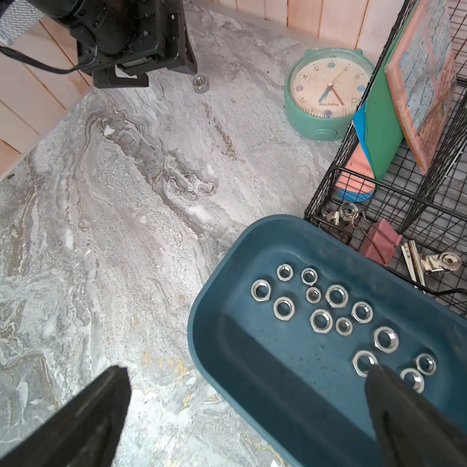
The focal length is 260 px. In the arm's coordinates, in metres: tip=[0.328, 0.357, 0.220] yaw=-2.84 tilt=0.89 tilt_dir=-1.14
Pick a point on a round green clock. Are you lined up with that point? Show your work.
Round green clock: pixel (328, 78)
Spot straight below the gripper: (280, 363)
Offset right in the picture ≈ 0.082 m
Offset up in the picture ≈ 0.339 m
Picture right, in the arm's axes = (cos(yaw), sin(yaw)) = (cos(-2.84), sin(-2.84)) = (-0.955, -0.297)
Picture up, in the arm's axes = (-sin(yaw), cos(yaw)) = (0.297, -0.955)
Move = offset right * picture right + offset up * picture up = 0.082 * (-0.955, -0.297) + 0.339 * (0.297, -0.955) = (0.022, -0.348) m
Target = tip + move = (0.328, 0.357) + (0.022, -0.348) = (0.350, 0.009) m
Length of the move = sqrt(0.022^2 + (-0.348)^2) = 0.349 m
Lined up (within 0.02 m)? 0.349 >= 0.02, so no
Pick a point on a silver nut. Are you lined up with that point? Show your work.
Silver nut: pixel (201, 86)
Spot straight below the gripper: (280, 363)
Offset right in the picture ≈ -0.116 m
Offset up in the picture ≈ 0.386 m
Picture right, in the arm's axes = (cos(yaw), sin(yaw)) = (cos(-2.84), sin(-2.84)) = (-0.955, -0.297)
Picture up, in the arm's axes = (-sin(yaw), cos(yaw)) = (0.297, -0.955)
Move = offset right * picture right + offset up * picture up = -0.116 * (-0.955, -0.297) + 0.386 * (0.297, -0.955) = (0.225, -0.334) m
Target = tip + move = (0.328, 0.357) + (0.225, -0.334) = (0.553, 0.023) m
Length of the move = sqrt(0.225^2 + (-0.334)^2) = 0.403 m
Lined up (within 0.02 m)? 0.403 >= 0.02, so no
